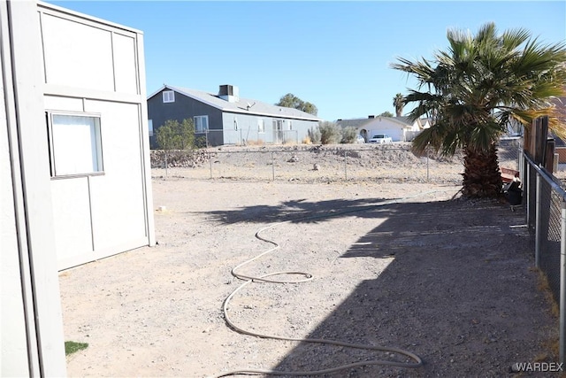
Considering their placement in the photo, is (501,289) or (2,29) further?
(501,289)

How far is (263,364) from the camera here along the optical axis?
410 centimetres

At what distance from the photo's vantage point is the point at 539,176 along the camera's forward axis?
6.12 meters

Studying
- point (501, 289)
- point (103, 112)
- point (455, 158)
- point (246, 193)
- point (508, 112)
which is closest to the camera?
point (501, 289)

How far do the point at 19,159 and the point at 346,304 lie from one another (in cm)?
392

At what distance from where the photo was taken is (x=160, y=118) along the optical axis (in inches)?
1608

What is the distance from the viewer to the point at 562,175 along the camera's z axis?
57.9 ft

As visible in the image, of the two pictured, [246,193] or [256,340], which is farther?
[246,193]

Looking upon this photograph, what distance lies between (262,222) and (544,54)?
24.2 feet

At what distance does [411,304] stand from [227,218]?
24.9 ft

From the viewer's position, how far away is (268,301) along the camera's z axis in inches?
225

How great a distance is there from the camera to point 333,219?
11242mm

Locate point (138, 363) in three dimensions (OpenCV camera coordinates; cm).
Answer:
(-129, 156, 422)

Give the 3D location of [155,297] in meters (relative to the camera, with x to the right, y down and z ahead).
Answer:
(-1.63, 1.39, 6.02)

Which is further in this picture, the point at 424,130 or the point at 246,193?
the point at 246,193

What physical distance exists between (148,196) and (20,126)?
6.70 metres

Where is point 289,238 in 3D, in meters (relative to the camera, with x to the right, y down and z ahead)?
(0.13, 0.97, 9.26)

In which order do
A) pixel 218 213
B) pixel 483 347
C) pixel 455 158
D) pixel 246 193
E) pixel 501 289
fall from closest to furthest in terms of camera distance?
pixel 483 347 → pixel 501 289 → pixel 218 213 → pixel 246 193 → pixel 455 158

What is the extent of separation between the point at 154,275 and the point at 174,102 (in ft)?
115

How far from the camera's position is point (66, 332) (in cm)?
499

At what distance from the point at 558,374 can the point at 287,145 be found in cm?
3463

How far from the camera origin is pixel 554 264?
16.6 ft

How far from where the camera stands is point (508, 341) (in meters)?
4.14
